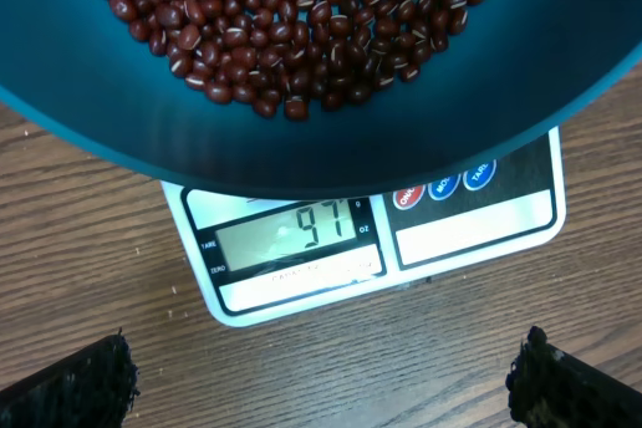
Operator: What is the depth value of the scale? Use centimeters.
Robot: 16.0 centimetres.
Operator: What's the minimum gripper opening that fits around the display near <301, 229>? Use centimeters.
Robot: 1.7 centimetres.
Operator: So how far is the scale near <288, 255> from the blue bowl near <41, 46>? Use centimeters.
Robot: 10.1 centimetres.
Operator: Work out how long the display near <301, 229> is. Use centimeters.
Robot: 5.1 centimetres.
